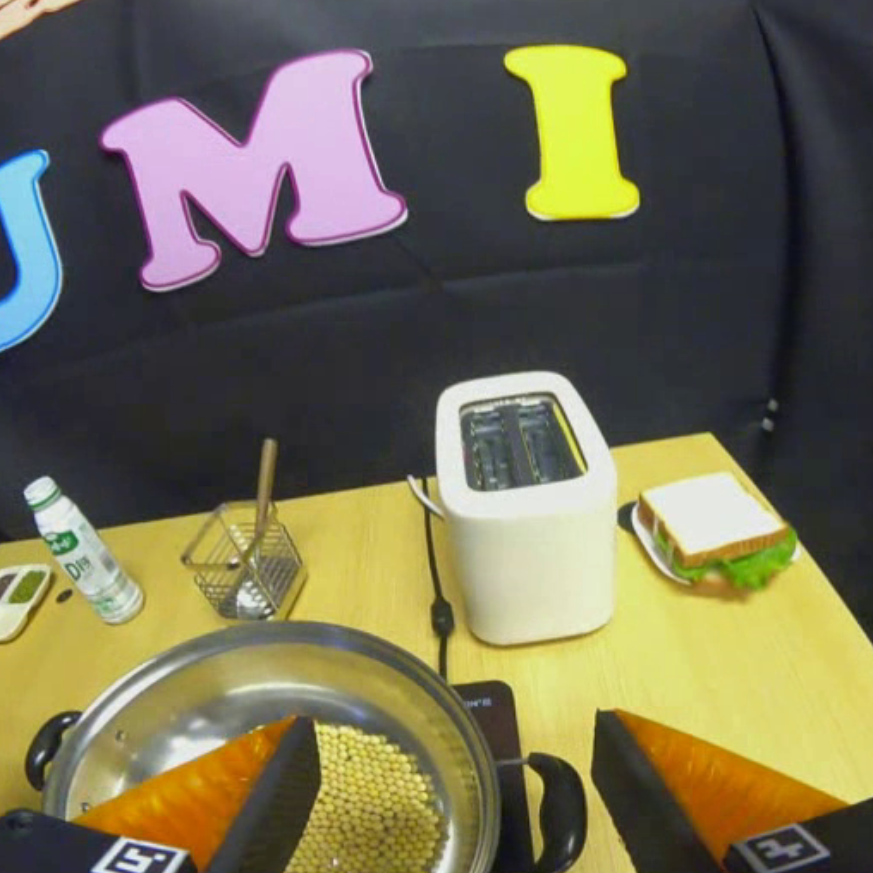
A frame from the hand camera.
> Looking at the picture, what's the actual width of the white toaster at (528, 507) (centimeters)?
Around 11.9 centimeters.
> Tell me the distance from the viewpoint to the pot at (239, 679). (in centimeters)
Around 32.5 centimeters.
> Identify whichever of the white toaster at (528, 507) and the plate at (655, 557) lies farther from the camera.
The plate.
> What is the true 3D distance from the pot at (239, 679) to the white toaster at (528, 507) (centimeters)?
Around 23.3 centimeters.
